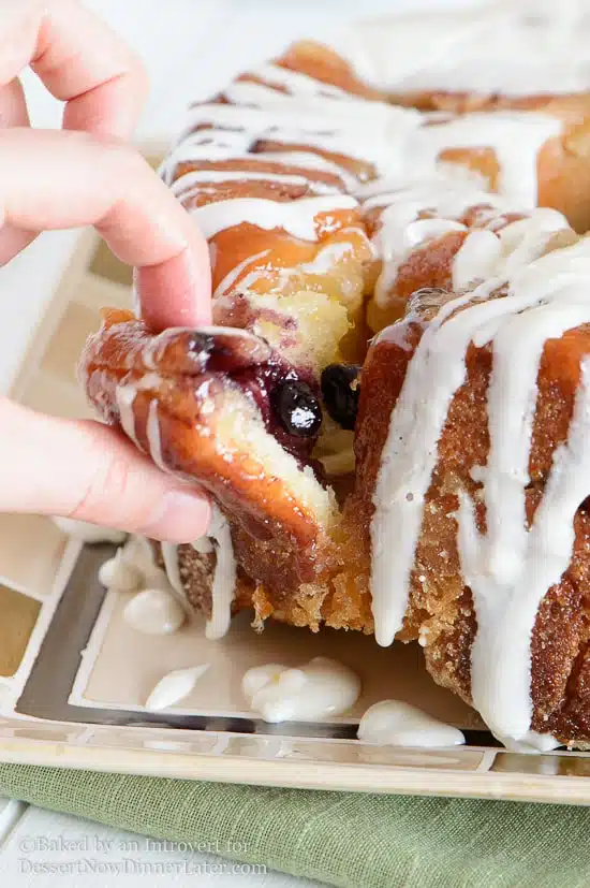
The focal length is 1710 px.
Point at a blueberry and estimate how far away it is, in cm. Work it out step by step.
Location: (341, 393)
Edges: (338, 364), (344, 427)
Size in pixels = √((344 - 338)² + (427 - 364)²) = 63 px
Real size ≈ 1.1 cm
Distance = focal length × real size / size in pixels = 1710 × 1.1 / 63 = 29.9 cm
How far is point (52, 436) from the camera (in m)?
0.25
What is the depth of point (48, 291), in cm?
40.6
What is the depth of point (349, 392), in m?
0.29
